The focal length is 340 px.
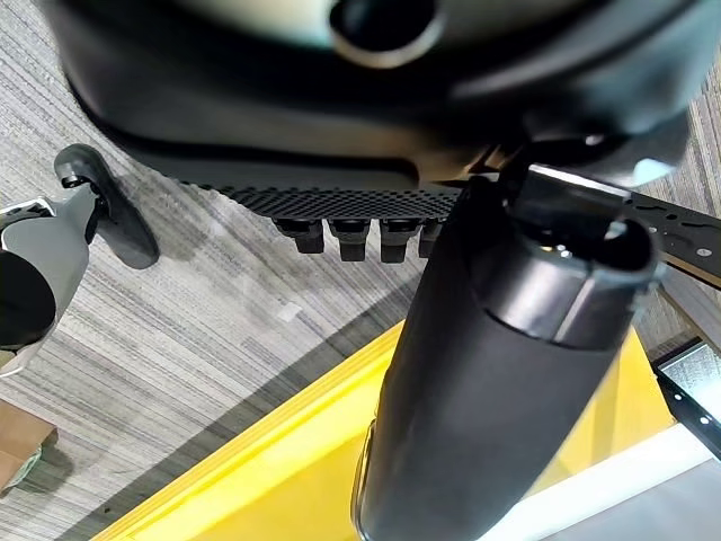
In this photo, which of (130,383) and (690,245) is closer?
(690,245)

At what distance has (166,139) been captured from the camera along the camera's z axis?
4.9 cm

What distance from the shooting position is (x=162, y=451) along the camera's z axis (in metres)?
0.700

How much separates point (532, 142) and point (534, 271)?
0.018 meters

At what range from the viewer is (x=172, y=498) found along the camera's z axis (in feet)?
1.701

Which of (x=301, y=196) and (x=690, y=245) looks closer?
(x=301, y=196)

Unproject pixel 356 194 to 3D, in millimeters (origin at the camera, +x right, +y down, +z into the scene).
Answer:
(-5, -22, 85)

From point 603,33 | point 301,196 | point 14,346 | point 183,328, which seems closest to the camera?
point 603,33

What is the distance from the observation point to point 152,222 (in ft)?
1.638

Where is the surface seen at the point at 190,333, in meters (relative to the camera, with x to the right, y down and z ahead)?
(-0.320, 0.085, 0.584)

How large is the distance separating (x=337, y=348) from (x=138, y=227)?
0.361 meters

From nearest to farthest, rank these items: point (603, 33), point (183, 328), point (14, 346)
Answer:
point (603, 33), point (14, 346), point (183, 328)

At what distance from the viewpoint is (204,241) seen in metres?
0.517

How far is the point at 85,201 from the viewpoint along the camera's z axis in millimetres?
412

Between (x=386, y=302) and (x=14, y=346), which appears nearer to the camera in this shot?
(x=14, y=346)

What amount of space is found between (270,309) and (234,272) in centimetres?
8.4

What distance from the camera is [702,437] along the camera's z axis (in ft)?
1.528

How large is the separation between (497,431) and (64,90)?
613 mm

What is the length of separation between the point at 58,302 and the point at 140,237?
0.758 ft

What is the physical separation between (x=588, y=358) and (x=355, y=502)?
2.81 inches

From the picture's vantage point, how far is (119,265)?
524 mm

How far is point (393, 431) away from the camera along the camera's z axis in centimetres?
6.2

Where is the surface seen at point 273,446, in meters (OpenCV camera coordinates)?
(-0.144, 0.224, 0.468)
